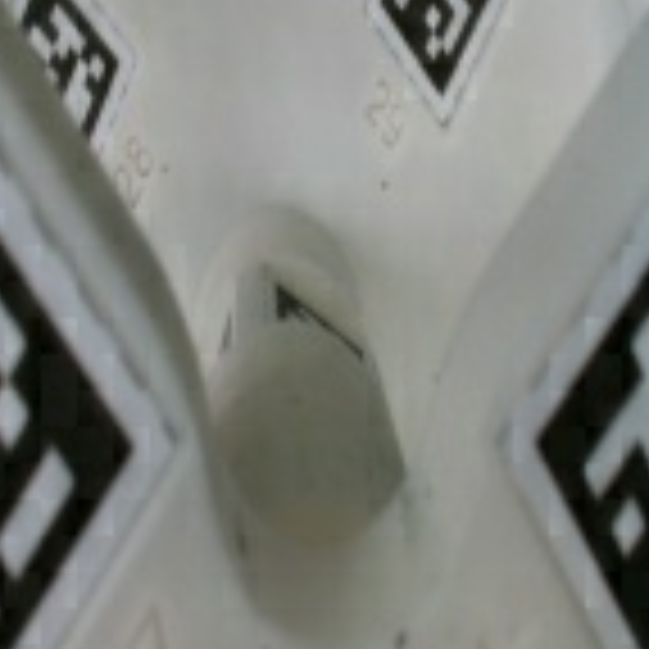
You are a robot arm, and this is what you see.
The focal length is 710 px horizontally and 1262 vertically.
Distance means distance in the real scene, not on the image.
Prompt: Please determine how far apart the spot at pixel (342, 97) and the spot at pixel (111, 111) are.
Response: The actual distance between the spot at pixel (342, 97) and the spot at pixel (111, 111) is close to 0.054 m.

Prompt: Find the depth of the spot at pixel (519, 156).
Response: Measured from the camera, the spot at pixel (519, 156) is 0.177 m away.

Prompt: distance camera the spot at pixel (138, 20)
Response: Looking through the camera, the spot at pixel (138, 20) is about 0.162 m away.

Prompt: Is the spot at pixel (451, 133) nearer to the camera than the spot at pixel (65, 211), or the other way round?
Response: In the comparison between the spot at pixel (65, 211) and the spot at pixel (451, 133), the closer to the camera is the spot at pixel (65, 211).

